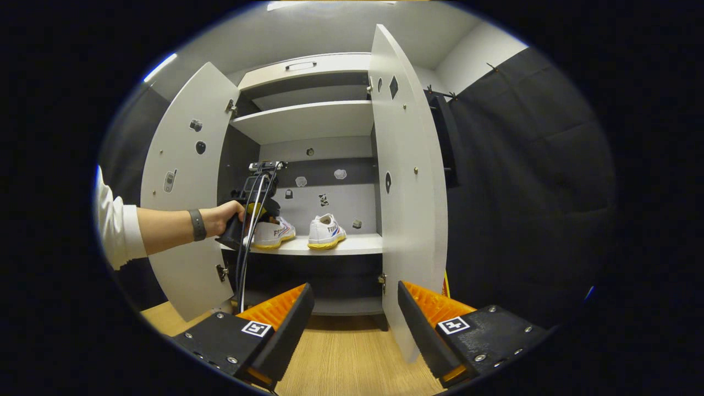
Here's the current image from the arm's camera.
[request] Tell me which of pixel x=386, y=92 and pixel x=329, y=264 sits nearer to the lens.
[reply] pixel x=386, y=92
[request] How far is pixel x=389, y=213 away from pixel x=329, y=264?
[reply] 40.8 cm
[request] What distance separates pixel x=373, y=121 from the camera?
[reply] 55.7 cm
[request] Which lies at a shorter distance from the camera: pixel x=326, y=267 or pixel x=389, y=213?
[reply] pixel x=389, y=213
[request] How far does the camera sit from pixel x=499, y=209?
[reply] 69.9 cm
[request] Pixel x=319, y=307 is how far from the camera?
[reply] 37.2 cm
